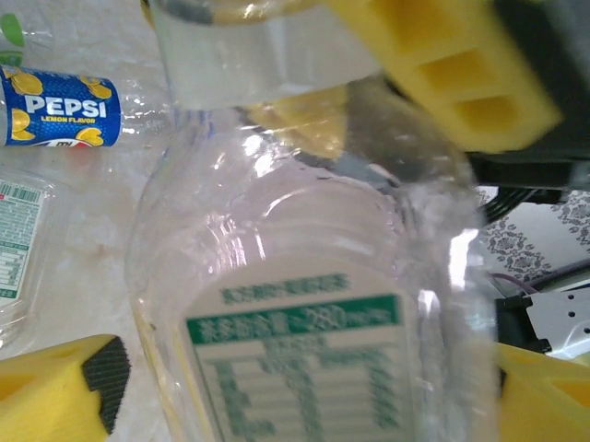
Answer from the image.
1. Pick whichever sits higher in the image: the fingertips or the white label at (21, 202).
The white label at (21, 202)
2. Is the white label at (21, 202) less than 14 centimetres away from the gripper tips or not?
No
